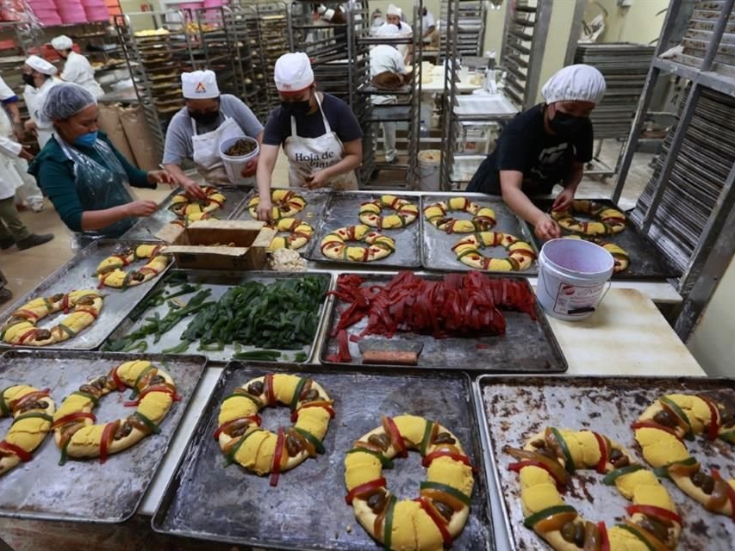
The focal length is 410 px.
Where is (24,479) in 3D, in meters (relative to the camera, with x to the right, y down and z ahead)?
(-1.16, 0.69, 1.35)

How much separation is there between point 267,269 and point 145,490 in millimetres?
1280

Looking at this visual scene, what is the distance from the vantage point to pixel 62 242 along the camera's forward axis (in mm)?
5177

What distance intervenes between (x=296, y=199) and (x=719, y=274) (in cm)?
242

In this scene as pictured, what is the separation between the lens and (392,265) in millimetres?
2305

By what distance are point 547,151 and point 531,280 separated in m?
0.98

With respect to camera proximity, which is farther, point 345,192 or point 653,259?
point 345,192

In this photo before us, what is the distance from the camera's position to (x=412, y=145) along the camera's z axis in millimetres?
5447

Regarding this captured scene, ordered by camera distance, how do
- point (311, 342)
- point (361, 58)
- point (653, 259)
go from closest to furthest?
point (311, 342), point (653, 259), point (361, 58)

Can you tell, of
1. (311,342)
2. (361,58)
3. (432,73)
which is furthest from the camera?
(432,73)

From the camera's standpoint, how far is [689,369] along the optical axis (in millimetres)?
1714

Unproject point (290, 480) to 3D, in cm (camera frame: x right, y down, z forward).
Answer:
(-25, 68, 136)

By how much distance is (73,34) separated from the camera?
7.61 meters

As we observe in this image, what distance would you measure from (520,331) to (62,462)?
1.85 m

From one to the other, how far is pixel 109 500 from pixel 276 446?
21.5 inches

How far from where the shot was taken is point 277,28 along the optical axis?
29.9 feet

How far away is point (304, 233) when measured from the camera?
2.60 m

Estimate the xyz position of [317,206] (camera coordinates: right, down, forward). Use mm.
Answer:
(-363, -500, 2970)

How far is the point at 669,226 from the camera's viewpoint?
2.37 meters

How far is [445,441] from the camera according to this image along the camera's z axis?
55.7 inches

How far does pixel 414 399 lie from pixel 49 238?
18.6ft

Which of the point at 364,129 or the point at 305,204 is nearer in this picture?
the point at 305,204

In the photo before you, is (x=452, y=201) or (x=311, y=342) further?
(x=452, y=201)
